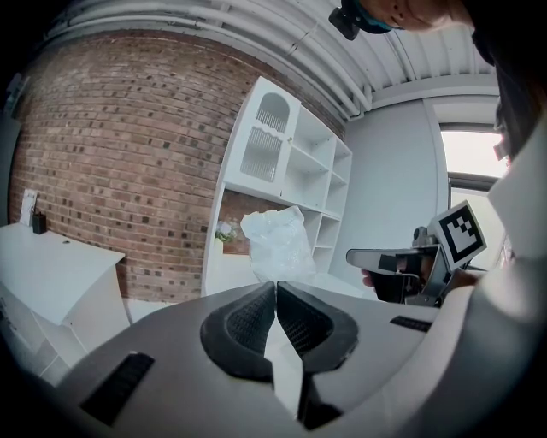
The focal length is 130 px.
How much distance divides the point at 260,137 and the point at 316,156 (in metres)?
0.613

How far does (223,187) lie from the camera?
1.732ft

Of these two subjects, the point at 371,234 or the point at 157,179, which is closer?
the point at 157,179

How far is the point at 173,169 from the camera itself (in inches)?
24.37

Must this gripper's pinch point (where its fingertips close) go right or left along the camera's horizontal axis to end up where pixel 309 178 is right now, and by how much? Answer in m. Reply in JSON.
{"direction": "right", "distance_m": 0.288}

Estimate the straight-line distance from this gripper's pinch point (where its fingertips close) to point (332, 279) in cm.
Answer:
105.3

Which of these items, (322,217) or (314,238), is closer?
(314,238)

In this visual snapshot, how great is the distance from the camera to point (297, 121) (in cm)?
78.5

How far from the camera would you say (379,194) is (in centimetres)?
102.6

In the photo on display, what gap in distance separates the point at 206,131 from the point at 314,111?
111.0cm

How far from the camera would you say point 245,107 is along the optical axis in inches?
20.00

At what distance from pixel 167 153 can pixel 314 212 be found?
3.448 feet

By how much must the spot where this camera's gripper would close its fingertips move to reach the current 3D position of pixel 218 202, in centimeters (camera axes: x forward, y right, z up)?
(41.7, -24.6, 12.1)

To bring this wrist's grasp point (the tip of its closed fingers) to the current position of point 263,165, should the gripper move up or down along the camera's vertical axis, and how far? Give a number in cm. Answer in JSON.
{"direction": "up", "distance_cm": 30.5}

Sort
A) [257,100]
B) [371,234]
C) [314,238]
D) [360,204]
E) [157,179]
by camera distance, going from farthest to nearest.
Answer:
[360,204]
[371,234]
[314,238]
[157,179]
[257,100]

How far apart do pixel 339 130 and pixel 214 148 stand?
1507mm

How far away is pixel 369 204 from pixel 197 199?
1462 millimetres

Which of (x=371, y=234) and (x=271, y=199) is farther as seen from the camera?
(x=371, y=234)

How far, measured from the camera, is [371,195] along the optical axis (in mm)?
1089

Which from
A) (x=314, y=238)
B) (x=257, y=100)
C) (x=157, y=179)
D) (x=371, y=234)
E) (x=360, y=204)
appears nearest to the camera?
(x=257, y=100)

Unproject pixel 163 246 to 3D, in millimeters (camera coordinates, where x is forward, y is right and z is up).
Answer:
(645, -680, -179)

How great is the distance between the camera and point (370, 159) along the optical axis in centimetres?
111.0

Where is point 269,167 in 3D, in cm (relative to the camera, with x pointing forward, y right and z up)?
(60.8, -2.1, 25.0)

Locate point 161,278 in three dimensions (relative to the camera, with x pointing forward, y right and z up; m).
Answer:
(0.647, -0.739, -0.401)

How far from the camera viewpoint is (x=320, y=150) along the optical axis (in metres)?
0.960

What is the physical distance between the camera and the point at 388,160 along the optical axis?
952 mm

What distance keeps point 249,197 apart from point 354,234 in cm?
108.4
